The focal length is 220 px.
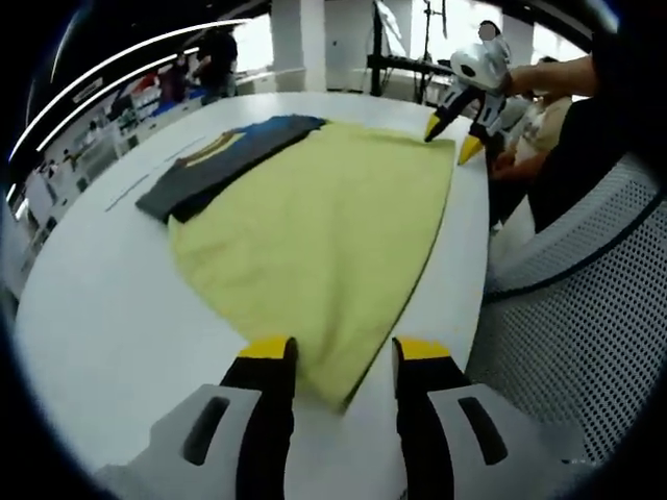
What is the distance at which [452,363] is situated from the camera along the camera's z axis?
77 millimetres

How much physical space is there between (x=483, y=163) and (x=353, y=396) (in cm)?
35.0

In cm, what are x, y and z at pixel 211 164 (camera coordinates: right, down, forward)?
(-19.6, -12.0, 27.2)

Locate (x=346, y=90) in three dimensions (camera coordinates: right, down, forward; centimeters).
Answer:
(7.8, -350.8, 414.0)

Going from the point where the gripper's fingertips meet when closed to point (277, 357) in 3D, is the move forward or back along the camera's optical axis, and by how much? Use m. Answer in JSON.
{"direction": "back", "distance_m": 0.036}

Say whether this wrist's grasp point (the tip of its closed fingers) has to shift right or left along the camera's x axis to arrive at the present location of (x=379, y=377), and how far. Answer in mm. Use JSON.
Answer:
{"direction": "right", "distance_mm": 23}

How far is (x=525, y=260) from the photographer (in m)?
0.126

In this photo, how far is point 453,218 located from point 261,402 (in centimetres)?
21.0

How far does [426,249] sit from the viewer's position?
0.170m

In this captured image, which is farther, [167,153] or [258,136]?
[167,153]

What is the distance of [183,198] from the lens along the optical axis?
201 millimetres

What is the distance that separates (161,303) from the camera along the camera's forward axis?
0.130 meters

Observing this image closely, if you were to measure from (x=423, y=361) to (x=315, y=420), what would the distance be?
0.216 feet

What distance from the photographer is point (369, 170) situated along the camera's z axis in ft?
0.802

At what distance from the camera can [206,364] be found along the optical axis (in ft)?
0.344

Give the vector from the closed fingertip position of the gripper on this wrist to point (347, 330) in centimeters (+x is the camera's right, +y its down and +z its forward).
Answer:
(0.5, 0.0, 0.0)

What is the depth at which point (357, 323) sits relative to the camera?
128 mm

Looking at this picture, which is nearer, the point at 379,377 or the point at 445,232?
the point at 379,377

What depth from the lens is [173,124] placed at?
637mm

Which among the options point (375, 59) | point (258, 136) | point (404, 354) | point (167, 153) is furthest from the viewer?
point (375, 59)

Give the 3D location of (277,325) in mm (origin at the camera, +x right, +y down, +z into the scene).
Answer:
(-40, 49, 125)

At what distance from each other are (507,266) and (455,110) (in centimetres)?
25.8

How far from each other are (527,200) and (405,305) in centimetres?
22.1

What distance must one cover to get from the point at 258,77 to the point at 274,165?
2907 mm

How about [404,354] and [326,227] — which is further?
[326,227]

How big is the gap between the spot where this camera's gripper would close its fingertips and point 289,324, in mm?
30

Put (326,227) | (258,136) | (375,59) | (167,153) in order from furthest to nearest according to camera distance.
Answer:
(375,59) > (167,153) > (258,136) > (326,227)
